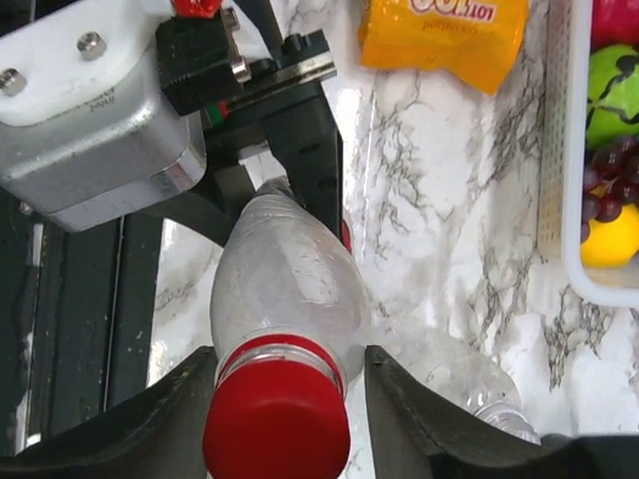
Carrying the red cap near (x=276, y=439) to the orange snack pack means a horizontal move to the right in the frame.
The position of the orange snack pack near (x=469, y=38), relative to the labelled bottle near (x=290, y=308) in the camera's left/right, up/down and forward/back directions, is 13.2 cm right, 20.8 cm up and 23.6 cm forward.
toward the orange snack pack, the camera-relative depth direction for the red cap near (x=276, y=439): farther
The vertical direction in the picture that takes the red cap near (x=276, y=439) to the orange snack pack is up.
